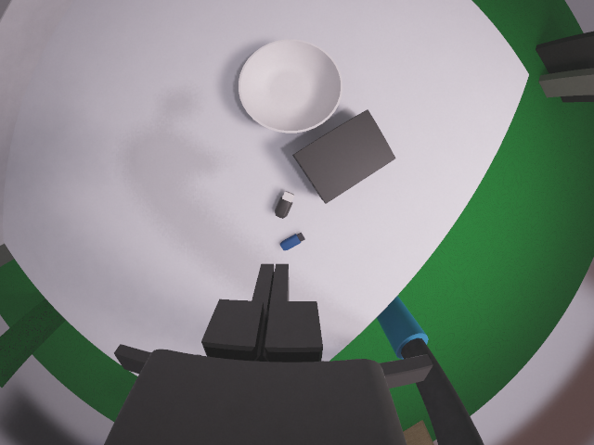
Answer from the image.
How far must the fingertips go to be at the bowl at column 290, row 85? 31.3 cm
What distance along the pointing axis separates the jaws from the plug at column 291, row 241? 24.8 cm
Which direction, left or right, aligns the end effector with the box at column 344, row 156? right
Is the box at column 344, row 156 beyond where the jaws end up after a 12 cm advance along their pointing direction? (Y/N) Y
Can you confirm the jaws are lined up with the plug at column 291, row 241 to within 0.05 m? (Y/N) N
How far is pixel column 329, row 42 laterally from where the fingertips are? right: 6.7 cm
